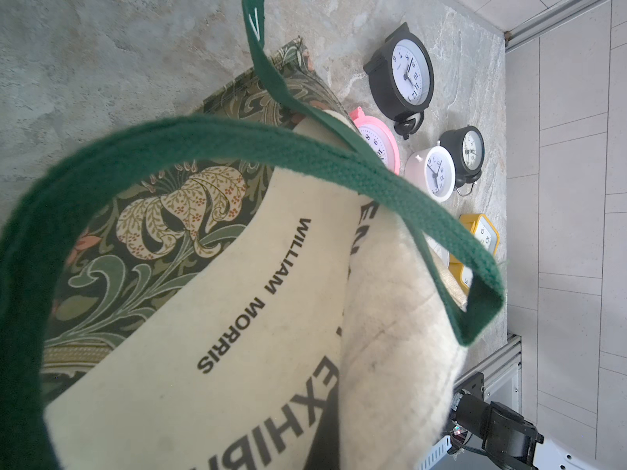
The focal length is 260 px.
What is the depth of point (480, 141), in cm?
50.2
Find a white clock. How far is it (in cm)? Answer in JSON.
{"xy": [430, 170], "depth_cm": 45.8}
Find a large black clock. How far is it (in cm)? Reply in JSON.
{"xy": [399, 71], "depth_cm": 40.2}
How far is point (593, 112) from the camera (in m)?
0.54
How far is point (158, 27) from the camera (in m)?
0.25
